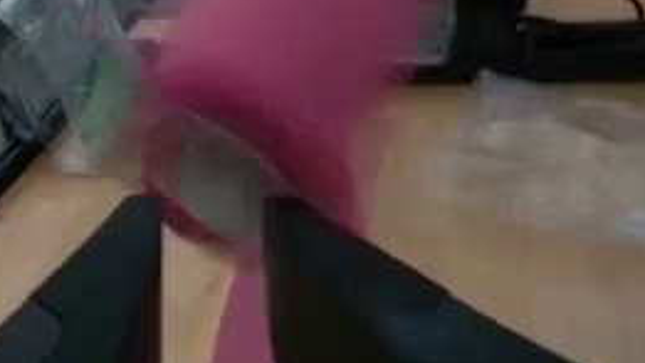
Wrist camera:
> Could you figure out which of the surface at column 102, row 258 and the surface at column 497, row 58 is farther away? Reply in plain English.
The surface at column 497, row 58 is further away.
> Could you figure out which of the surface at column 250, row 85 and the surface at column 6, row 124 is farther away? Reply in plain English.
The surface at column 6, row 124 is further away.
> Could you figure out which of the surface at column 451, row 223 and the surface at column 458, row 109 is farther away? Reply in plain English.
The surface at column 458, row 109 is further away.
